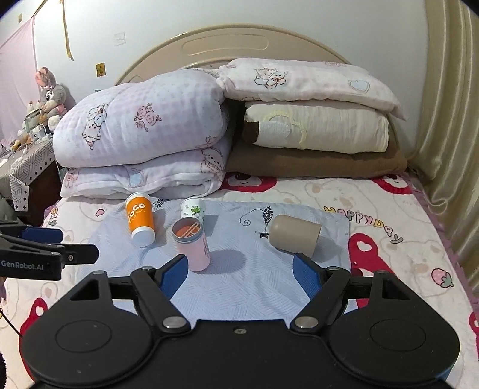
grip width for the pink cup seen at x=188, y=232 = 0.057 m
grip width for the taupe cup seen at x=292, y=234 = 0.074 m
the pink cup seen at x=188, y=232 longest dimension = 0.117 m
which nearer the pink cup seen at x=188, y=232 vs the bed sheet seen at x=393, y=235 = the pink cup
